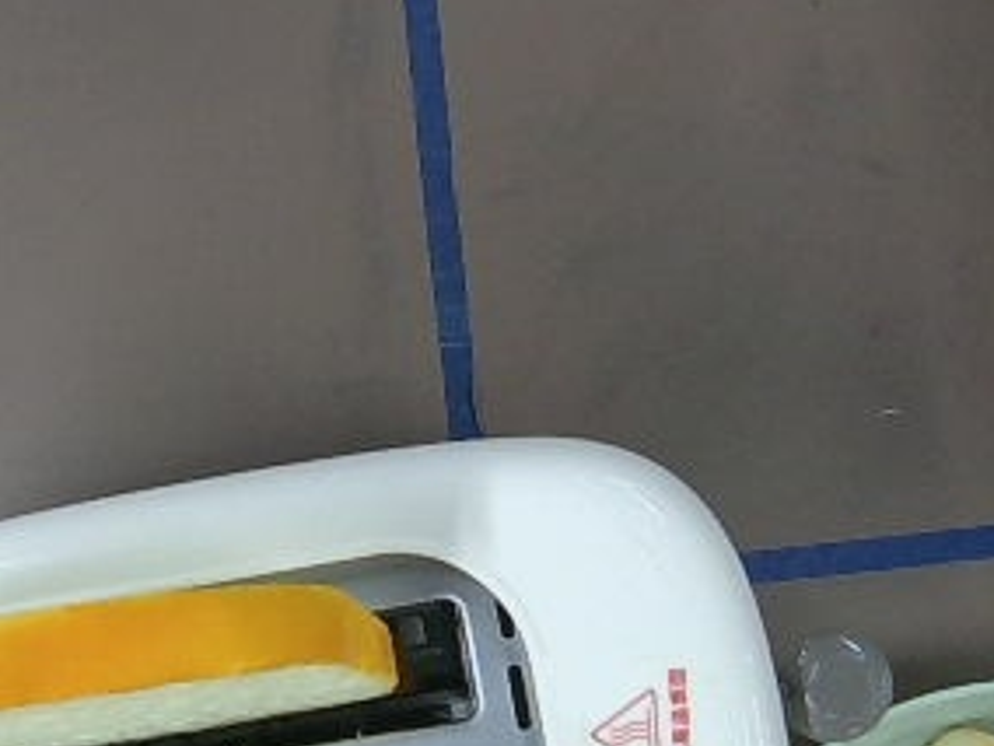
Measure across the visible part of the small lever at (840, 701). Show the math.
Real span ~ 2.2 cm
Endpoints: (840, 635), (840, 740)
Apparent span = 740 - 635 = 105 px
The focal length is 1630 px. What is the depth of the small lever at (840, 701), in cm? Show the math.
Distance = focal length * real span / apparent span = 1630 * 2.2 / 105 = 34.2 cm
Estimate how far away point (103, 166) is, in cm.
48.2
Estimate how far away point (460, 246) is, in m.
0.482
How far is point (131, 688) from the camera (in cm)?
25.9
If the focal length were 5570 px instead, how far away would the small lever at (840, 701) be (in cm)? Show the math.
Distance = focal length * real span / apparent span = 5570 * 2.2 / 105 = 116.7 cm
